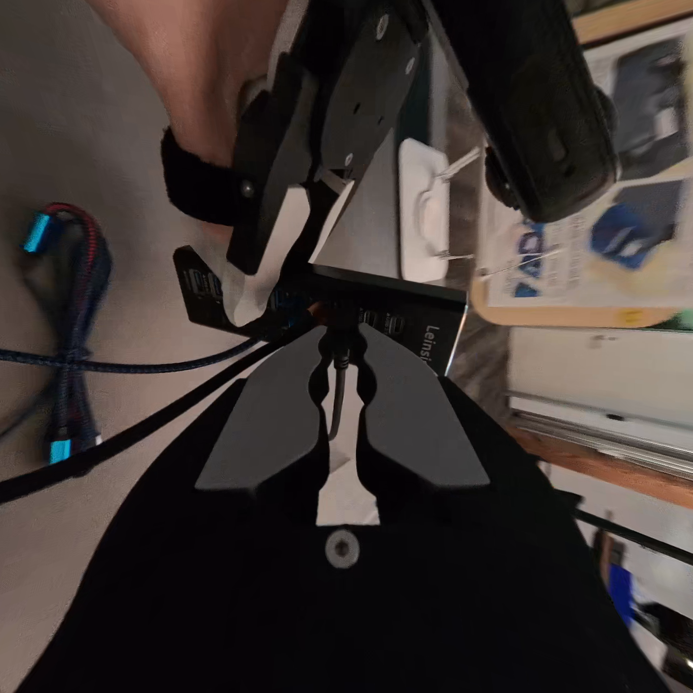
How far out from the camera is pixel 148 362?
24.2 cm

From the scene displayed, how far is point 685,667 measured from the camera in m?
4.18

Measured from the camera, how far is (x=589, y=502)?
3.99 m

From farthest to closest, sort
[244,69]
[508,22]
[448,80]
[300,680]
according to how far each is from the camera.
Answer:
1. [448,80]
2. [244,69]
3. [508,22]
4. [300,680]

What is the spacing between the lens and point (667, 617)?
13.928 feet

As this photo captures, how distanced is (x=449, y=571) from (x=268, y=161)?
11.2 centimetres

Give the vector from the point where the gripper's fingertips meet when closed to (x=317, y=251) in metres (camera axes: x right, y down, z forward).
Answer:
(-0.016, -0.049, 0.027)

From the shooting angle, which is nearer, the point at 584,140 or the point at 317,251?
the point at 584,140

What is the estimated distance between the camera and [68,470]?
101 millimetres

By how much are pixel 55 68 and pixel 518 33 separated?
27.0cm

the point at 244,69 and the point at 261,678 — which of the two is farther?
the point at 244,69

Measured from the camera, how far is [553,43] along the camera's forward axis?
7.2cm

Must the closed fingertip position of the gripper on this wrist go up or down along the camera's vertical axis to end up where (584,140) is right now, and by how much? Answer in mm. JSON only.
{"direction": "up", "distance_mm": 48}

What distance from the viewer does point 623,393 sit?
10.531 feet

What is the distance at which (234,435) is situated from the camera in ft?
0.25

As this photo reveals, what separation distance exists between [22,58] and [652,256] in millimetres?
576

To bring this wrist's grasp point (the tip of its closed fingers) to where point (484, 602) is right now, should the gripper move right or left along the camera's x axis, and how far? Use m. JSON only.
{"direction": "right", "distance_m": 0.022}

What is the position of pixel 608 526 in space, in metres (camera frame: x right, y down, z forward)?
(1.293, 0.886, 1.434)

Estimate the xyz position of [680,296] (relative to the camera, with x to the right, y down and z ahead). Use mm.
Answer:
(384, -57, 333)

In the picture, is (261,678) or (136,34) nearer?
(261,678)

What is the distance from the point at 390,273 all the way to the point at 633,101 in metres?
0.32

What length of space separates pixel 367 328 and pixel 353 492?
41.8 centimetres

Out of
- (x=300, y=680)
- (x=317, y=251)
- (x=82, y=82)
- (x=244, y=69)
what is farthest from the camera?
(x=82, y=82)

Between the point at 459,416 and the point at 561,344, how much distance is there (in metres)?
4.25

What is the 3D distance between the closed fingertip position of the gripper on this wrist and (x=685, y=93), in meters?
0.46

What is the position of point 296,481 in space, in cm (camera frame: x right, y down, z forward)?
(-1.2, 3.2, 6.9)

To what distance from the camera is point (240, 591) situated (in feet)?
0.15
